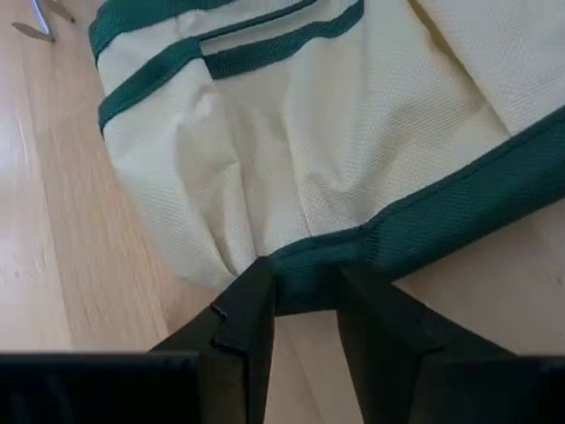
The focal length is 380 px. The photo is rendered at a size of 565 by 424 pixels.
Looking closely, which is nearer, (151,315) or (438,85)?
(438,85)

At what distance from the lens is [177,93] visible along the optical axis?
0.145 metres

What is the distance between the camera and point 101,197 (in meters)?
0.180

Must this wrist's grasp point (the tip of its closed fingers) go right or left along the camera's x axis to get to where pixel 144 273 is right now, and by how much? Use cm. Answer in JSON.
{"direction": "left", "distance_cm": 6.7}

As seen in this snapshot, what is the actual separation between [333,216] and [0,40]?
0.244 metres

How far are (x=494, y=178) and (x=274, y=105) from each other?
8.3 centimetres

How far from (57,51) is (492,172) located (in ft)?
0.761

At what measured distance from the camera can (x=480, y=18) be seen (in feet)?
0.422

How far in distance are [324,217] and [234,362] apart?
0.266 ft

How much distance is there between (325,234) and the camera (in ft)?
0.411

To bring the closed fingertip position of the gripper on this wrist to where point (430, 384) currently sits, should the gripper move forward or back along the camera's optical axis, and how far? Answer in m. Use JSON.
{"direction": "back", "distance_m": 0.053}

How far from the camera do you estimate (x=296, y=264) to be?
117 millimetres

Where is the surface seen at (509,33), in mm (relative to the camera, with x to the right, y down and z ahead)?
(73, -58, 125)

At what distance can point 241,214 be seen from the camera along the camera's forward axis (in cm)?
13.5

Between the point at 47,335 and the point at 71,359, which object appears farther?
the point at 47,335

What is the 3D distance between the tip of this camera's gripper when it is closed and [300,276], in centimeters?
0.8

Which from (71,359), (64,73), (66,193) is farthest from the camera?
(64,73)

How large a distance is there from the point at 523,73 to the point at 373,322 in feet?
0.325

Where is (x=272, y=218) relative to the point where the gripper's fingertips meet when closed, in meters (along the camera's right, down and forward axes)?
(-0.011, -0.016, 0.028)

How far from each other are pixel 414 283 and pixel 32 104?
21.8 cm

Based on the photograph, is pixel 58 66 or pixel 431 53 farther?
pixel 58 66

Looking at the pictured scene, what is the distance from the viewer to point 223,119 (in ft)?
0.469

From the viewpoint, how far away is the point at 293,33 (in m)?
0.158

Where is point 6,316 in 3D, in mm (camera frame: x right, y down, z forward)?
(-130, 49, 176)

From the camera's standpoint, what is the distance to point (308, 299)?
118 millimetres

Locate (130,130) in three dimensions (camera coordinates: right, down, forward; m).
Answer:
(-0.059, -0.032, 0.146)

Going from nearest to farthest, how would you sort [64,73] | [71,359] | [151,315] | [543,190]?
[71,359], [543,190], [151,315], [64,73]
